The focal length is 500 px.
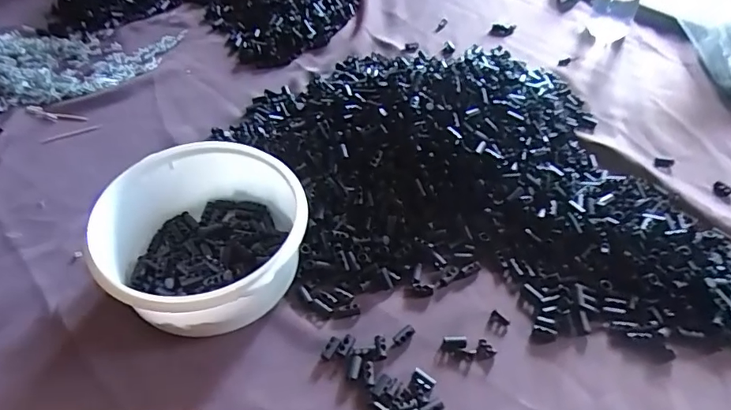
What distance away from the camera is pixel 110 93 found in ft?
1.954

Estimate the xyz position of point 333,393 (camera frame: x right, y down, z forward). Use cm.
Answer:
(-2.4, 14.2, 37.8)

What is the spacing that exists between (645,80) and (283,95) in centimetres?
45.2

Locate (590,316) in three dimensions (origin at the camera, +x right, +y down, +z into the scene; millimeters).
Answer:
(187, 93, 416)

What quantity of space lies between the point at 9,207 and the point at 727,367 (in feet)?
2.129

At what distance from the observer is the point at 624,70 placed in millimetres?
648

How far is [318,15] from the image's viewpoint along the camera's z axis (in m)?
0.682

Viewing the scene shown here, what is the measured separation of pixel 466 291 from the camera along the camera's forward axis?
1.438ft

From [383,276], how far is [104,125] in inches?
14.57

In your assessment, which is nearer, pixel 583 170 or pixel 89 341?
pixel 89 341

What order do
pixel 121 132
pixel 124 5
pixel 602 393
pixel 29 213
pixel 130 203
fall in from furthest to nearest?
1. pixel 124 5
2. pixel 121 132
3. pixel 29 213
4. pixel 130 203
5. pixel 602 393

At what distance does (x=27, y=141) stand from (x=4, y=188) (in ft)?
0.224

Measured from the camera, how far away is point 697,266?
17.05 inches

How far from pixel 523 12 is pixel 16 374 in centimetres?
75.5

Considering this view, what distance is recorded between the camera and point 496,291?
1.442 feet

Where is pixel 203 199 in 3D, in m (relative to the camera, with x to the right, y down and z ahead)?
(-0.154, -0.006, 0.476)

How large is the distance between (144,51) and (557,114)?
0.518 m

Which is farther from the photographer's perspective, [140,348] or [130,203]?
[130,203]

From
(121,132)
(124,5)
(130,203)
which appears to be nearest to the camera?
(130,203)

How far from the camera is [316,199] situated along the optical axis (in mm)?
467

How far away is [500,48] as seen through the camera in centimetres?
66.9

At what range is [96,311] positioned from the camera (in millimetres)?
420

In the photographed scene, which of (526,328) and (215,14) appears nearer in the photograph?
(526,328)
